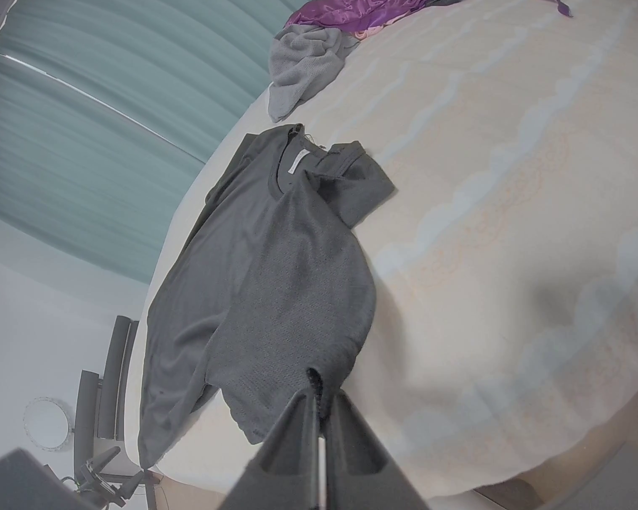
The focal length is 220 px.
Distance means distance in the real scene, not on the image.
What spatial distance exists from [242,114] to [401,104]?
1576 mm

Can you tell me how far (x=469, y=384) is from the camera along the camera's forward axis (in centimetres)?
6.4

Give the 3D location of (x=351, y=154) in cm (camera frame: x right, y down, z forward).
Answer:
(2.5, -7.7, 15.9)

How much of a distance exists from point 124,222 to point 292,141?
2.156 m

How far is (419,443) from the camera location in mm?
64

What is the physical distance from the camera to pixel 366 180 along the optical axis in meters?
0.146

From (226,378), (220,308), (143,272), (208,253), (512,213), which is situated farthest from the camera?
(143,272)

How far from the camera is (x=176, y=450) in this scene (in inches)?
6.79

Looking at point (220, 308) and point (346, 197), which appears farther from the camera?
point (220, 308)

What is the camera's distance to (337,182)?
15.9cm

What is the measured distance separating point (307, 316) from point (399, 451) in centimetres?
8.0

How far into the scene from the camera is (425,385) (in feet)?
0.243

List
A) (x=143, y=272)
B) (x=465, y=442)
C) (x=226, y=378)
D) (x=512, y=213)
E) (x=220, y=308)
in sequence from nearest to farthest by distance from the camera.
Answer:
(x=465, y=442) → (x=512, y=213) → (x=226, y=378) → (x=220, y=308) → (x=143, y=272)

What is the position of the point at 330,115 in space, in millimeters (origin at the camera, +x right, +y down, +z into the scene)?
(14, -171, 244)

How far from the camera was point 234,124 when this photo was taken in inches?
54.27

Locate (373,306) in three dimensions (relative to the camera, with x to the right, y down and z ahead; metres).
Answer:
(0.027, 0.025, 0.103)

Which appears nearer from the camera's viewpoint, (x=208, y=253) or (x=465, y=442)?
(x=465, y=442)

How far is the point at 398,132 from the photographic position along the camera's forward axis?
0.153 meters

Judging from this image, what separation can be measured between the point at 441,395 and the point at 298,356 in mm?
73

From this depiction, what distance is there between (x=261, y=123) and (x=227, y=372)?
1.807 feet

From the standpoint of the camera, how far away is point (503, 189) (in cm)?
8.5

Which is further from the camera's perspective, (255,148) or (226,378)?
(255,148)

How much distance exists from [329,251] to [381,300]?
41mm
